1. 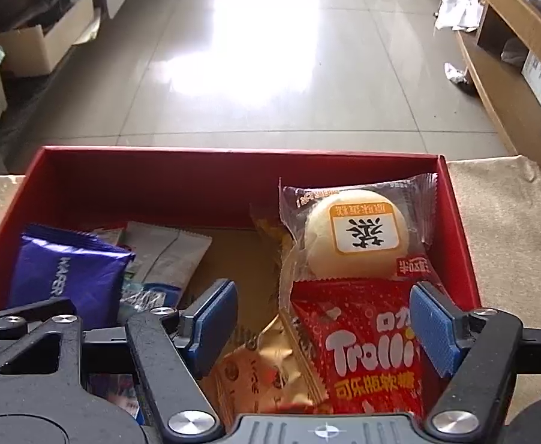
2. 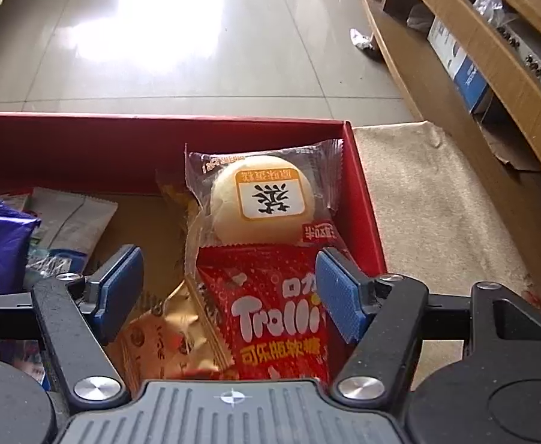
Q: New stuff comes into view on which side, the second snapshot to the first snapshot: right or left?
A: Left
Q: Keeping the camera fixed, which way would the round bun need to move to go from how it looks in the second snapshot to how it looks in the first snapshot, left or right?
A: Right
